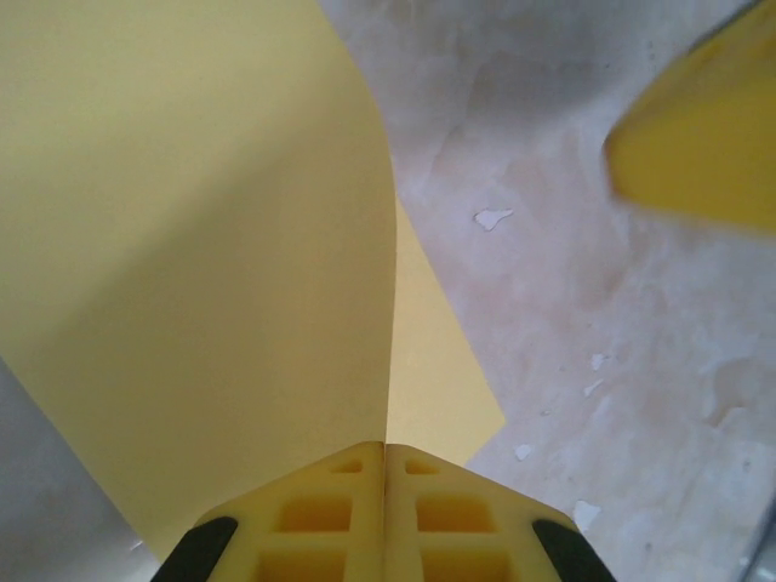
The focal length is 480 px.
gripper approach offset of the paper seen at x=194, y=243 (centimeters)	4
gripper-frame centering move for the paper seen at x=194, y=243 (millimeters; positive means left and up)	[45, 34]
